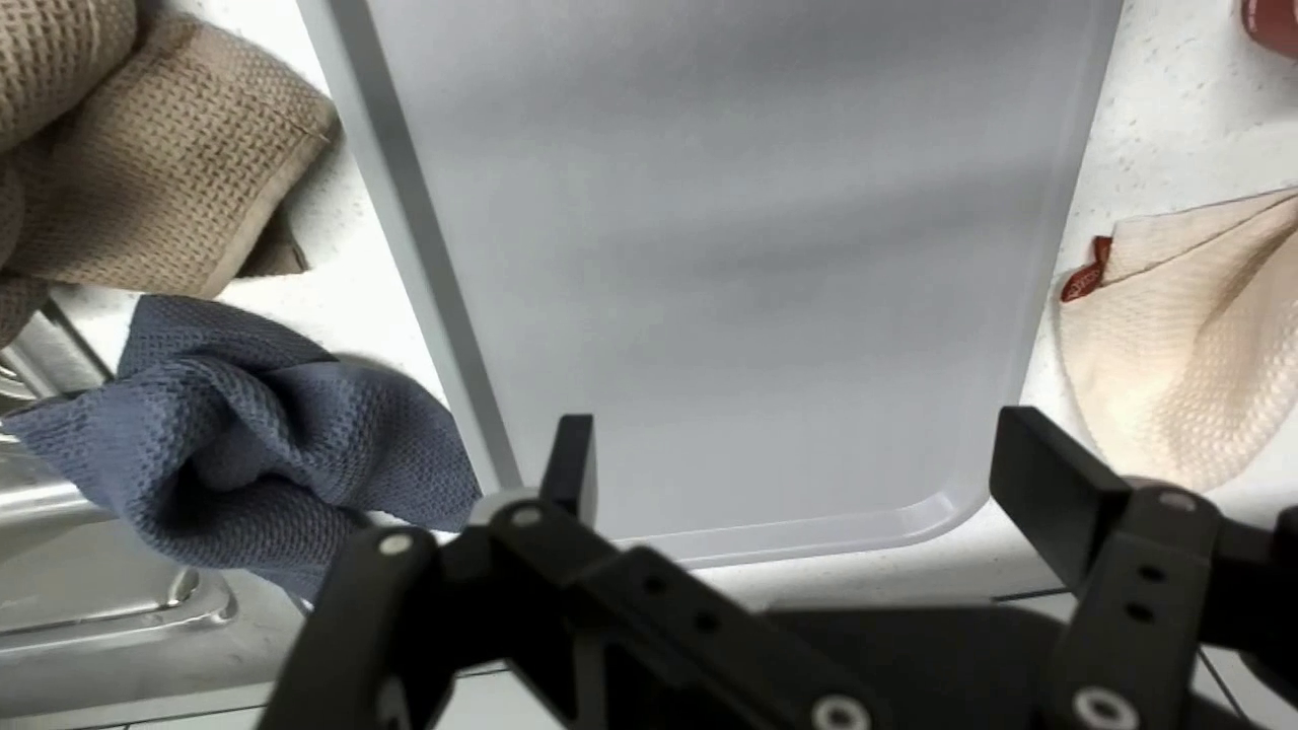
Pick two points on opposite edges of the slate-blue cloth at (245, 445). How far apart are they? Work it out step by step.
Actual span: about 12.6 cm
Opposite edges: (196, 567), (292, 330)
Span in the image = sqrt((292 - 196)^2 + (567 - 330)^2) = 256 px
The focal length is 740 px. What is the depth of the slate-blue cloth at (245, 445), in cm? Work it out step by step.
Depth = focal length * actual span / span in the image = 740 * 12.6 / 256 = 36.4 cm
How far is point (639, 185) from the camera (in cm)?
32.7
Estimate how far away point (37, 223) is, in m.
0.281
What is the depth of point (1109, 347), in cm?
39.4
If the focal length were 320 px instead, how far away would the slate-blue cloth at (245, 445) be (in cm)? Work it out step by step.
Depth = focal length * actual span / span in the image = 320 * 12.6 / 256 = 15.8 cm
